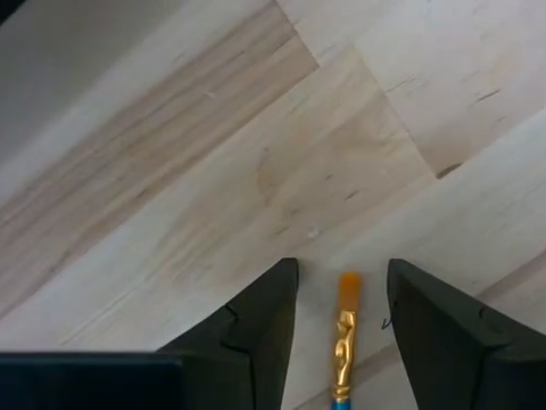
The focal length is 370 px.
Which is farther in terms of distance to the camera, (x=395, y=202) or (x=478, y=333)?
(x=395, y=202)

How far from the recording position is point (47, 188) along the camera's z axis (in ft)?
0.299

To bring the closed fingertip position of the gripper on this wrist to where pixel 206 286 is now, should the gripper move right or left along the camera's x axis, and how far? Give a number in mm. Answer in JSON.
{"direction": "left", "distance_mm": 38}

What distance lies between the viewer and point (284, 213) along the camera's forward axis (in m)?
0.090

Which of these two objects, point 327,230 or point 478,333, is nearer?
point 478,333

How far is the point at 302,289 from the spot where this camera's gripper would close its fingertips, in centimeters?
1.8

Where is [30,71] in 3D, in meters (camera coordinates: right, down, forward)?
(-0.051, -0.028, 0.083)

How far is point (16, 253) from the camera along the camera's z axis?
0.097 meters

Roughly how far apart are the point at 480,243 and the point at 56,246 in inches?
4.19

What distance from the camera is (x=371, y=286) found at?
0.095 m

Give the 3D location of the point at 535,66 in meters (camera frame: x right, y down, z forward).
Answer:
(0.058, -0.031, 0.075)

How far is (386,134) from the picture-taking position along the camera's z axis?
82 millimetres

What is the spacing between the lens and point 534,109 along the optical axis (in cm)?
7.8

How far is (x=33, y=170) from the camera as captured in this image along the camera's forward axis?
0.295 feet

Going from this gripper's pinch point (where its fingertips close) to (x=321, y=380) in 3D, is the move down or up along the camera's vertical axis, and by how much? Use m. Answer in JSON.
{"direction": "down", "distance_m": 0.031}

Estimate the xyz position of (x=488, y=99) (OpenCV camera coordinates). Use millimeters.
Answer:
(48, -24, 78)

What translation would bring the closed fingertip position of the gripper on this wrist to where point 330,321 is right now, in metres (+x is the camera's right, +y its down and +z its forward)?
(-0.006, 0.012, -0.008)

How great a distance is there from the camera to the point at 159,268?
0.096m

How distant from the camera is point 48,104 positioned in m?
0.085

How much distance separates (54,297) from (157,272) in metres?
0.026

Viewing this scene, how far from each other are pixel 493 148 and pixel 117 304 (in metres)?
0.101

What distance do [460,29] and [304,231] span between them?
0.057 m

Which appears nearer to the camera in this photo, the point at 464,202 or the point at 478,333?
the point at 478,333

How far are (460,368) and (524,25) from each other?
0.233 feet

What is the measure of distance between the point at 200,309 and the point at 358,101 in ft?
0.217
